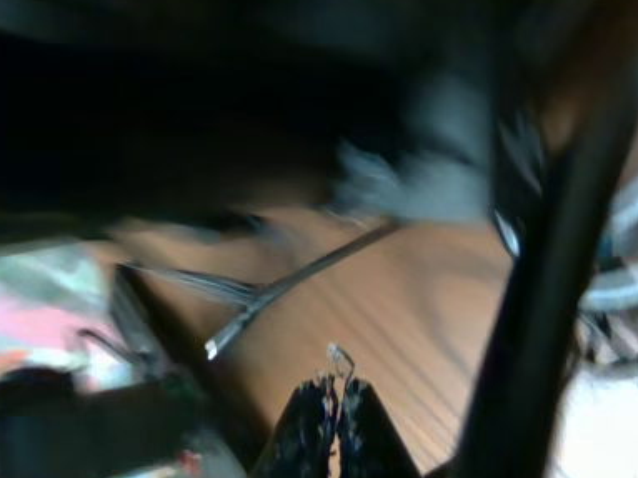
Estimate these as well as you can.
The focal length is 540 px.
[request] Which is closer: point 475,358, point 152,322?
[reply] Point 475,358
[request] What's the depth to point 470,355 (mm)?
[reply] 222 mm
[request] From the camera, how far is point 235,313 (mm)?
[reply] 367 mm
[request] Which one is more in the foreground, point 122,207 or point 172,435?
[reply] Point 122,207
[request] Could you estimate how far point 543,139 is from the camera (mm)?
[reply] 190 mm
